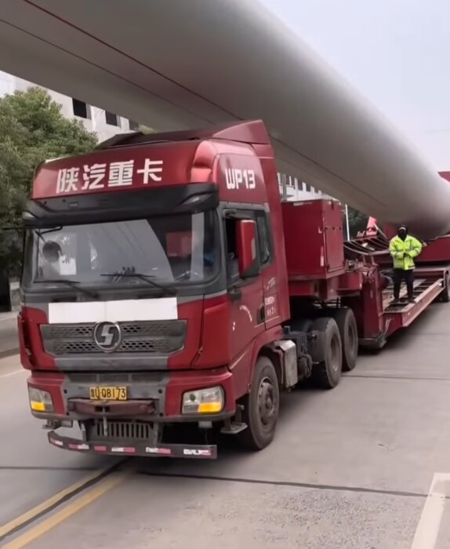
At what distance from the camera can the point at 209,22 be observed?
5660 millimetres

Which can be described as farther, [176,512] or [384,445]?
[384,445]

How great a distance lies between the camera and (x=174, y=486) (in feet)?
17.2

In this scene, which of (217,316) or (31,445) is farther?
(31,445)

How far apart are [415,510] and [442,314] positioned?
1032cm

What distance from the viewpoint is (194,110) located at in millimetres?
7359

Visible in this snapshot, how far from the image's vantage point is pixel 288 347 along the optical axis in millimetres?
6602

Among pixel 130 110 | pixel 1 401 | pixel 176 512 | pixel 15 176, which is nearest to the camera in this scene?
pixel 176 512

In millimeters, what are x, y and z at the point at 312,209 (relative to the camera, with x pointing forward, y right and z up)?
(7574, 1038, 768)

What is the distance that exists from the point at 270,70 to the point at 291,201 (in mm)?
1551

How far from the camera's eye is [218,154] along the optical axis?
5.42 meters

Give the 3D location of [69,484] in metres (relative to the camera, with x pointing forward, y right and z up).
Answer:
(5.44, -1.33, -1.79)

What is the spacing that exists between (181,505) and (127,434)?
0.74m

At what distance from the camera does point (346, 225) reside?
126 ft

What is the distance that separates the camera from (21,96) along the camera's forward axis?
1902 cm

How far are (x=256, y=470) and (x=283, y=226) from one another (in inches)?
118

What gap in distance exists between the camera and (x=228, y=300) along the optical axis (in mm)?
5113

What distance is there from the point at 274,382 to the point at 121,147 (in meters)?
2.63

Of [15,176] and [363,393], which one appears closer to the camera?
[363,393]

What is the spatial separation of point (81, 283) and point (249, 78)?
3078 millimetres

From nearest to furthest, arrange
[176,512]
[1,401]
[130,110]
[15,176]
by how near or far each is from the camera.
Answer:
[176,512]
[130,110]
[1,401]
[15,176]

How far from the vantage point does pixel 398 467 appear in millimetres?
5293

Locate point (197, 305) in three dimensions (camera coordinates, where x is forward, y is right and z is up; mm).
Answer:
(4945, -210, -240)
